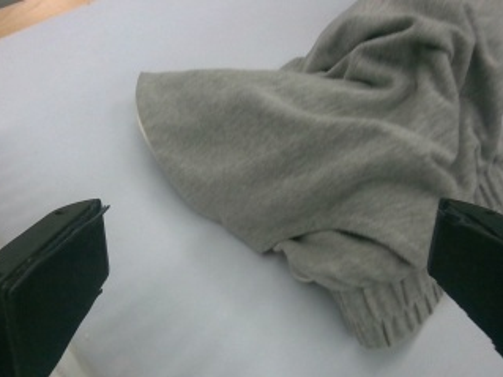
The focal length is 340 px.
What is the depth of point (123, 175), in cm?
24.5
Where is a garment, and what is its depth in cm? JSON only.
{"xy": [346, 150], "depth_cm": 16.3}
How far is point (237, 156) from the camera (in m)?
0.198
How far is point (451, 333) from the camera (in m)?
0.192
